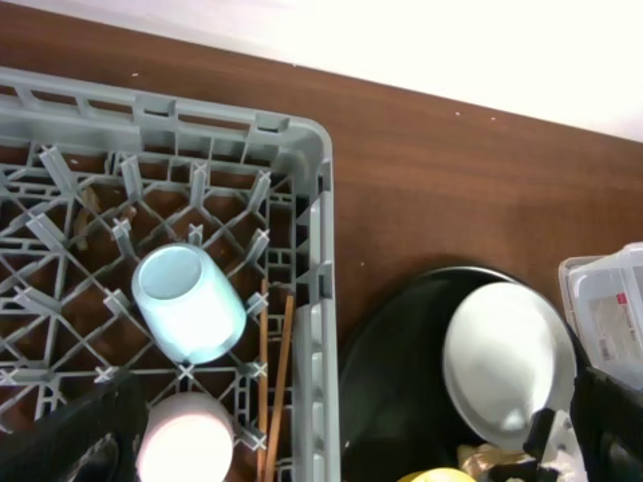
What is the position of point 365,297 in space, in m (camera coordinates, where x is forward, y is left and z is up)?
(0.478, -0.049, -0.063)

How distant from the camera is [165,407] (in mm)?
311

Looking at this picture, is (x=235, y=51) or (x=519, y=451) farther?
(x=235, y=51)

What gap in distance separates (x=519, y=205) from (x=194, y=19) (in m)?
0.47

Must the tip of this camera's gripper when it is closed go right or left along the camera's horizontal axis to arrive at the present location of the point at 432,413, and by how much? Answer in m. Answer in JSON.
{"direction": "right", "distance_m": 0.112}

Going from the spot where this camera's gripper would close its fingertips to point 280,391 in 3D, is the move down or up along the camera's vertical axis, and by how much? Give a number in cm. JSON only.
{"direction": "down", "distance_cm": 10.3}

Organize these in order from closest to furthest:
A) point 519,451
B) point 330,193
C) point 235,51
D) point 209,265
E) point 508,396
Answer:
1. point 209,265
2. point 330,193
3. point 519,451
4. point 508,396
5. point 235,51

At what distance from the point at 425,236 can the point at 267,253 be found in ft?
0.66

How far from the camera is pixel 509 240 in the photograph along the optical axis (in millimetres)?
564

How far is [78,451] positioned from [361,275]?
416mm

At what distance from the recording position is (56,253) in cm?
38.7

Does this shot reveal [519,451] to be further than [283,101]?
No

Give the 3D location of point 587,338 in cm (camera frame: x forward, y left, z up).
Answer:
(53.1, -34.4, -12.6)

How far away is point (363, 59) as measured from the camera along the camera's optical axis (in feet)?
1.77

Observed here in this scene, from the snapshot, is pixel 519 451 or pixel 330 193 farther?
pixel 519 451

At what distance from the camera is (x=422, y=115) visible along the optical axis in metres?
0.59

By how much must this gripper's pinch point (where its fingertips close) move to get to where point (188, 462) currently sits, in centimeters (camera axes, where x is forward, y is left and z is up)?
(19.6, 9.4, -11.1)

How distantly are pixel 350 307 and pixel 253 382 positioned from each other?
0.13 metres

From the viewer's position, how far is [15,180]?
403 mm

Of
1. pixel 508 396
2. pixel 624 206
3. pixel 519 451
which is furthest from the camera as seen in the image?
pixel 624 206

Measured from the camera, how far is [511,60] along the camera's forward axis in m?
0.53

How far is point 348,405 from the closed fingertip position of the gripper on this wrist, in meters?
0.37

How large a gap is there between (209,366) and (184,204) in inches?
6.26

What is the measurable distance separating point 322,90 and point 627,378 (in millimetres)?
506

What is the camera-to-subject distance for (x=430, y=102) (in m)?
0.60

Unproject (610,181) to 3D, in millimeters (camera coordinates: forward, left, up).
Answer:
(663, -469, 97)

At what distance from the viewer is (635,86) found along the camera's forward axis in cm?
57.2
